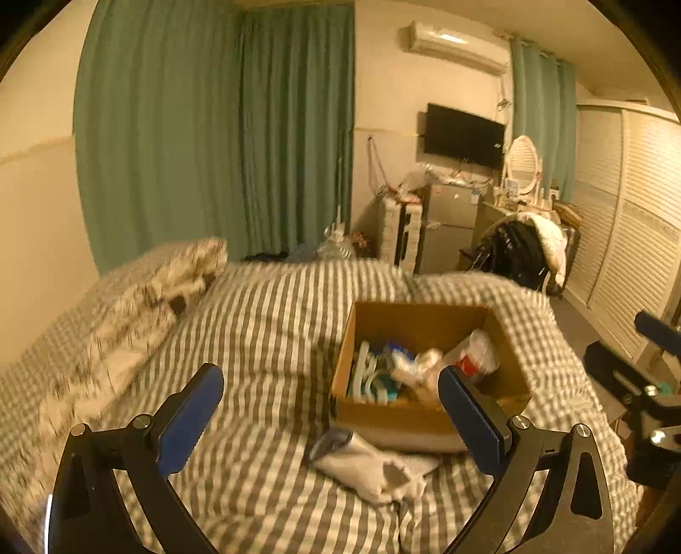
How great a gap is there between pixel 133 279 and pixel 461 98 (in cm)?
242.1

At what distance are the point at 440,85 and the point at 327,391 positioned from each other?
2330 millimetres

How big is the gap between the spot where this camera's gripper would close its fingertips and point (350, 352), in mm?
253

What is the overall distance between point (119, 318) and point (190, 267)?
0.633 ft

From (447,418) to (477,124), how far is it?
229.4cm

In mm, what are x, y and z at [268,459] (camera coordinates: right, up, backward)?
(-63, -171, -223)

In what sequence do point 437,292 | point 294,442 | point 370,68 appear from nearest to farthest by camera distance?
point 294,442 → point 437,292 → point 370,68

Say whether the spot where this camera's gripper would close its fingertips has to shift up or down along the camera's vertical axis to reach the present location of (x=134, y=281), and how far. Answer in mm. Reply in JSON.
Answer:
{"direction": "up", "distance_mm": 55}

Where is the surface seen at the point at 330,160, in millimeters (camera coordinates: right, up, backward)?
(7, 1075, -1975)

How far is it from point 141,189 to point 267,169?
1.33 metres

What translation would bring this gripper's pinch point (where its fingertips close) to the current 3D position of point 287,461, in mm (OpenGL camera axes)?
(-43, -139, -95)

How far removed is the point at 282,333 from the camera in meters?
0.40

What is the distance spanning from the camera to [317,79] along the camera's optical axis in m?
1.62

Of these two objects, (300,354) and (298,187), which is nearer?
(300,354)

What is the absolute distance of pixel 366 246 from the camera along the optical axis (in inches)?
77.44

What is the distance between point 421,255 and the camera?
184.9cm

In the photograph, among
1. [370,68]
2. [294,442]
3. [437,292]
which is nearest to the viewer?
[294,442]

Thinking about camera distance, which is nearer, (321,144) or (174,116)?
(174,116)

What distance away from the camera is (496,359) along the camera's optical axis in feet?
0.94

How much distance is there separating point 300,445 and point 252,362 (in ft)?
0.50

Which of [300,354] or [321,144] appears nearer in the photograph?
[300,354]

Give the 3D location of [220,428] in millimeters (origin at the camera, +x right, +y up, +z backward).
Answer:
(-142, -178, -285)

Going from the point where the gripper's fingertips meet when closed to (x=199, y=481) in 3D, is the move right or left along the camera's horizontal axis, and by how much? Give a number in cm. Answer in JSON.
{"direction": "left", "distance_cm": 13.8}

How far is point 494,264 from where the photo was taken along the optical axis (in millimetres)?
1129

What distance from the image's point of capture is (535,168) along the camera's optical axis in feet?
5.28

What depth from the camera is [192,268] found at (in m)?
0.51

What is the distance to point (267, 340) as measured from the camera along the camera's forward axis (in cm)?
38.4
